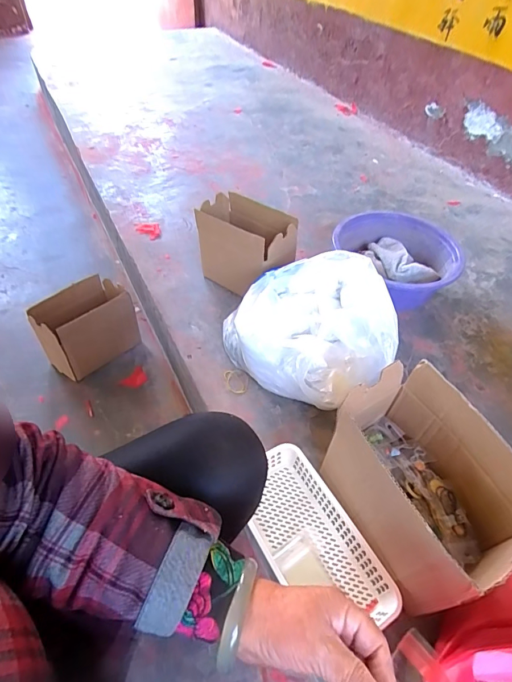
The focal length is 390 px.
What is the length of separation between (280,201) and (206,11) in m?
1.785

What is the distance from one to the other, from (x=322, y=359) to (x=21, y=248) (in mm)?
1223

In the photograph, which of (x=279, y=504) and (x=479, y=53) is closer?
(x=279, y=504)

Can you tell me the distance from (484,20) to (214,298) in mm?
1161

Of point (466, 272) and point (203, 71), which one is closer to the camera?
point (466, 272)

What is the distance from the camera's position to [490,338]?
0.873m

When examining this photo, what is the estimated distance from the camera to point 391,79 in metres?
1.503

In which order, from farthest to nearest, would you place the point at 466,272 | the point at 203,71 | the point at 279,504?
the point at 203,71 > the point at 466,272 > the point at 279,504

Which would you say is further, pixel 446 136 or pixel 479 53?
pixel 446 136

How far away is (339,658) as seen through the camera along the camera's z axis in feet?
0.879

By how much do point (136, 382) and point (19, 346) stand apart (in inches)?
13.55

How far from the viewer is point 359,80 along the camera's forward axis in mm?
1621

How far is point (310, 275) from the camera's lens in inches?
30.12

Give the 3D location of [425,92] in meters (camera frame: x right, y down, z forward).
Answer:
(0.604, -0.884, 1.405)

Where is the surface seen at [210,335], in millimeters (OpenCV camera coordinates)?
(-98, -12, 858)

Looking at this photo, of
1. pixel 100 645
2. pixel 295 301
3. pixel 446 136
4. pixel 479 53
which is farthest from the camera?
pixel 446 136

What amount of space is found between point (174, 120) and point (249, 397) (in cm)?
132.2

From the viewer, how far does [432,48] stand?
4.212 feet

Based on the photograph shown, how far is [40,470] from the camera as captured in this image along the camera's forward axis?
0.308m

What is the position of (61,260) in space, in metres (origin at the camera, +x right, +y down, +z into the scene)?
(-0.661, -0.276, 1.343)

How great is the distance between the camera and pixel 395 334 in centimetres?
73.7

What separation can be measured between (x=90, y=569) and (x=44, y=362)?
0.861m

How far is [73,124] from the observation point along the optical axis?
5.883 feet
